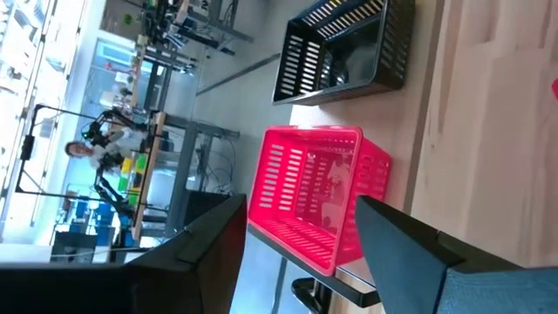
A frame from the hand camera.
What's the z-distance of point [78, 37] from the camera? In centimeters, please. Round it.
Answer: about 376 centimeters
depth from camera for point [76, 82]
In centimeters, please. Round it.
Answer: about 376 centimeters
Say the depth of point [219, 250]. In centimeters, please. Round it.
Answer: about 7 centimeters
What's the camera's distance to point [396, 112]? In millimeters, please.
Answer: about 254 millimeters
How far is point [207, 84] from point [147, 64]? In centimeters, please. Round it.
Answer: about 84 centimeters
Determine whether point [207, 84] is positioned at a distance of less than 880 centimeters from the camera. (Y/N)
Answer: Y
